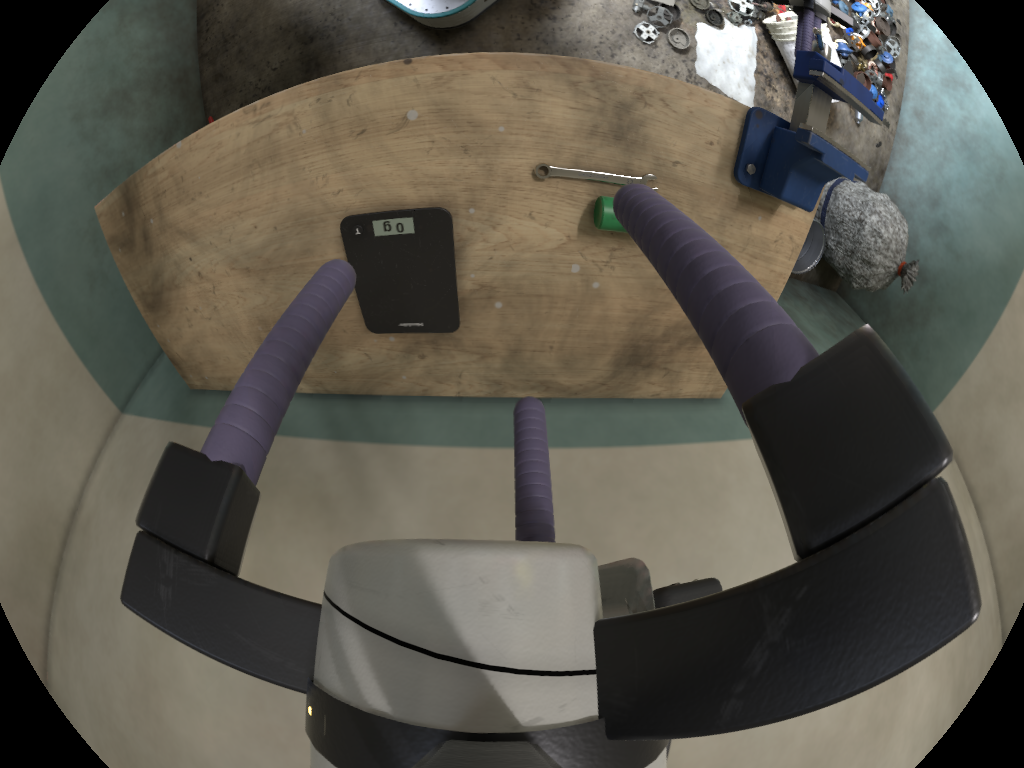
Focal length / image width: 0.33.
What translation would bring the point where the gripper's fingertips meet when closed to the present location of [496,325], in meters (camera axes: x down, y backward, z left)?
(-0.066, -0.435, 0.021)

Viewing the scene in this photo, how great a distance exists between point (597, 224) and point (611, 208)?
36 mm

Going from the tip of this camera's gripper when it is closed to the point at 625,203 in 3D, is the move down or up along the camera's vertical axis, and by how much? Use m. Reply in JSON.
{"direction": "up", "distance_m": 0.020}

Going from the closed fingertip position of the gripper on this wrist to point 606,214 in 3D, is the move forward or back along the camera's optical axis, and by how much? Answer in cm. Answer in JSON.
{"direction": "forward", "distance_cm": 24.3}

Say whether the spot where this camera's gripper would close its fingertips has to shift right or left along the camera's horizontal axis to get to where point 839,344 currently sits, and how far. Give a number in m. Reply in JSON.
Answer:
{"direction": "right", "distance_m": 0.051}

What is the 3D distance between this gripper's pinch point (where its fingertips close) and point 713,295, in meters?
0.097

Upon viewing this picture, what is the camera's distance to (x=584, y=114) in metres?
0.318

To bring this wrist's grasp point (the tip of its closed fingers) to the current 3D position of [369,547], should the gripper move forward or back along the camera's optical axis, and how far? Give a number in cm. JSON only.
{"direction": "back", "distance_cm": 9.5}

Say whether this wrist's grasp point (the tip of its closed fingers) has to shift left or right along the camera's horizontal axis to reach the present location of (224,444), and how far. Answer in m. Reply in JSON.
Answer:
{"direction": "left", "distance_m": 0.059}

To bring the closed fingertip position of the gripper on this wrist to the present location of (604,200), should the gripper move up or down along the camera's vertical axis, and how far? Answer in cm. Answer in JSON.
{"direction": "up", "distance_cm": 20.1}

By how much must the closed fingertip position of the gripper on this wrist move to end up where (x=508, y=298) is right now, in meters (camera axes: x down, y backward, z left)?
(-0.103, -0.394, 0.000)

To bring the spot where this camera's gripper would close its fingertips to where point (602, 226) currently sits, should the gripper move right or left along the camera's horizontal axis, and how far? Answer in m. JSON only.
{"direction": "right", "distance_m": 0.125}

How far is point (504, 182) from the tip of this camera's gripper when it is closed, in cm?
34.5

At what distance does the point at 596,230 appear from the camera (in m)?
0.441

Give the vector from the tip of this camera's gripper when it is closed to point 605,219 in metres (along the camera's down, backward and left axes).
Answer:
(-0.176, -0.248, -0.126)

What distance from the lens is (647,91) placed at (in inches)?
11.18

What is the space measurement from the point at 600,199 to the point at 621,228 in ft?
0.157

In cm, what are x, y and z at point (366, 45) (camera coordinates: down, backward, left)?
(-120.2, -67.0, 51.7)

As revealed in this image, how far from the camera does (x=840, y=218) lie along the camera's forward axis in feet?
2.771

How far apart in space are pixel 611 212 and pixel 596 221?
0.037m
